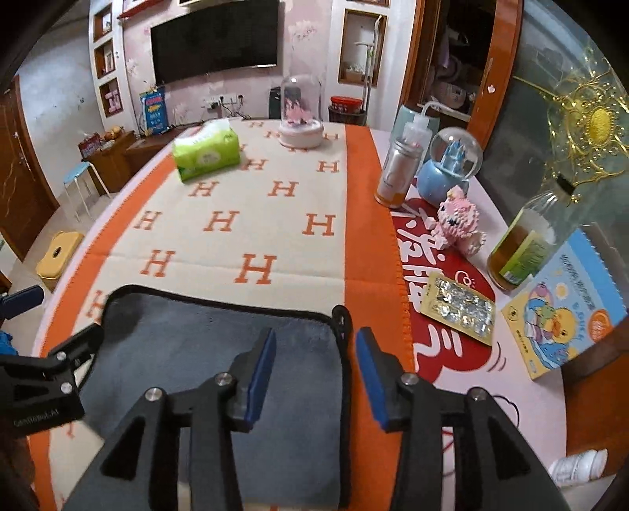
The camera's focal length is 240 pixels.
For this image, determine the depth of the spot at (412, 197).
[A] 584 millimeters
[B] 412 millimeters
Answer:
B
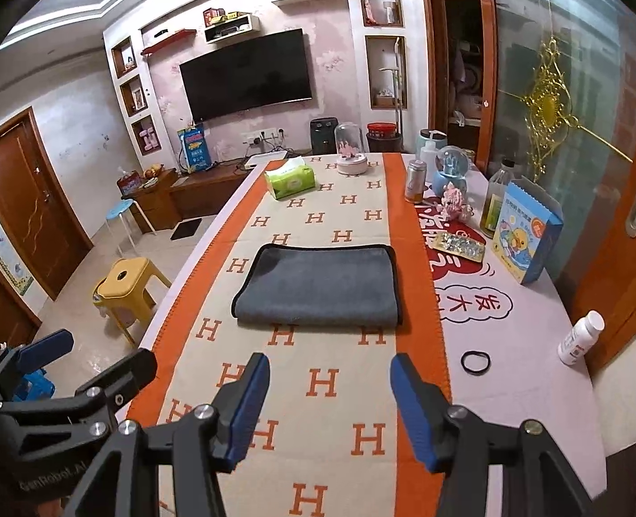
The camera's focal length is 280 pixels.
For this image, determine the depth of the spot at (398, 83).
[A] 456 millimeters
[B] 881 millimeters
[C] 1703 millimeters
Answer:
C
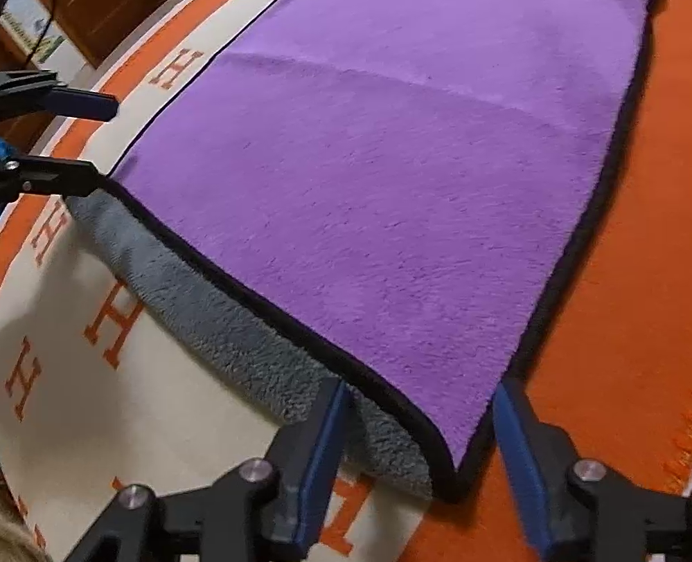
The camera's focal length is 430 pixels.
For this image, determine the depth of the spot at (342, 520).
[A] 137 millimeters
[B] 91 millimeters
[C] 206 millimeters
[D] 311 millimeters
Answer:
A
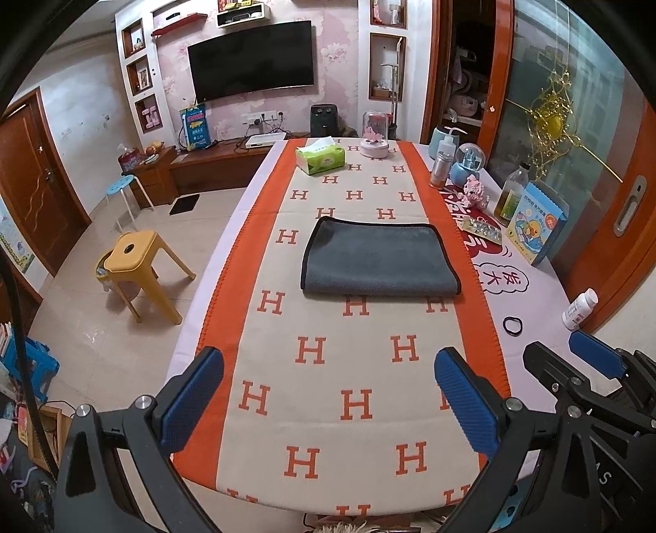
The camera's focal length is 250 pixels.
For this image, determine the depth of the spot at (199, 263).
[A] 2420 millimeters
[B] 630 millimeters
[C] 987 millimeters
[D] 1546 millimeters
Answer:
D
